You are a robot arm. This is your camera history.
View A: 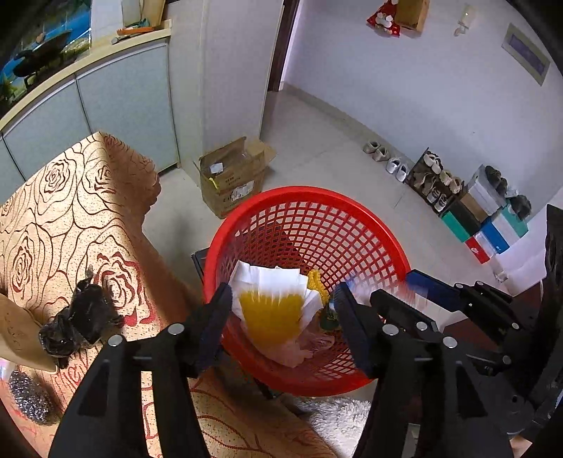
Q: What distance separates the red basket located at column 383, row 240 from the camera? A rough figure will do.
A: 228 mm
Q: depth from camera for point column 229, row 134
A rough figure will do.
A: 846 mm
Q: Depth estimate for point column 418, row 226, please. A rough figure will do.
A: 1201 mm
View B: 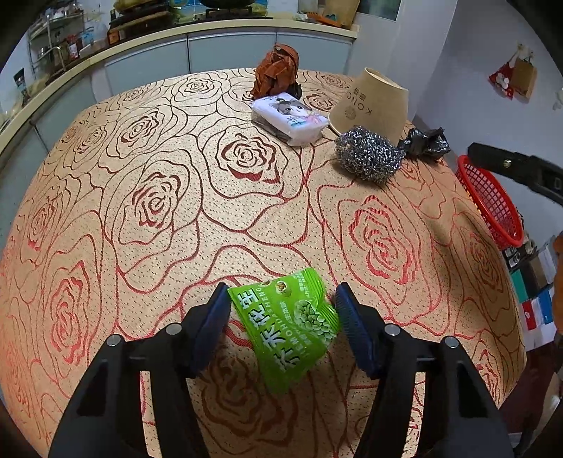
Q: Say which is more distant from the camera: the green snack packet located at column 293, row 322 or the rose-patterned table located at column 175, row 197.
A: the rose-patterned table
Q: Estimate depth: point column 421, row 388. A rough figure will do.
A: 97 mm
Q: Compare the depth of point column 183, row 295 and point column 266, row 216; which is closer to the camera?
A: point column 183, row 295
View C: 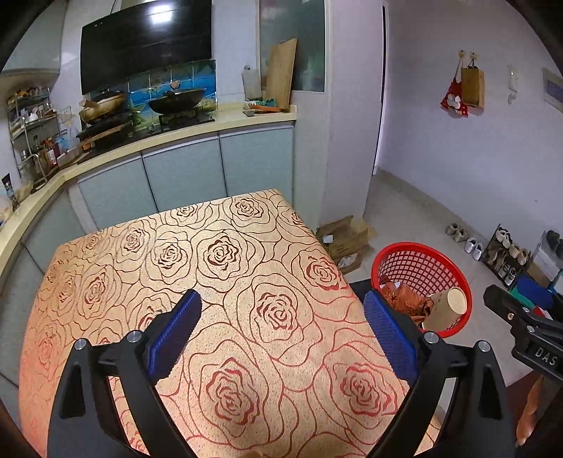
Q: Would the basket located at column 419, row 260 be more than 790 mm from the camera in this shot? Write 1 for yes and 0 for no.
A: 0
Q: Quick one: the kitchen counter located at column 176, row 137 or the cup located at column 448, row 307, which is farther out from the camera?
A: the kitchen counter
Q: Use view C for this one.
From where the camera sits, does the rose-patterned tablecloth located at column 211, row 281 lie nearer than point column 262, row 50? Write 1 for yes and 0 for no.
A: 1
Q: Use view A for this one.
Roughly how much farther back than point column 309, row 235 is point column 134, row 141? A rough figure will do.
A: 455 mm
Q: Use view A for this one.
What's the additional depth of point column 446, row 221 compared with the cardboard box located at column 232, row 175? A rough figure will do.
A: 450 mm
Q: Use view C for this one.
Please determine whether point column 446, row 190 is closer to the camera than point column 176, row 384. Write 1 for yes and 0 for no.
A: 0
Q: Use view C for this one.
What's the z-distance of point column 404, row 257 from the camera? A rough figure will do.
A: 384 mm
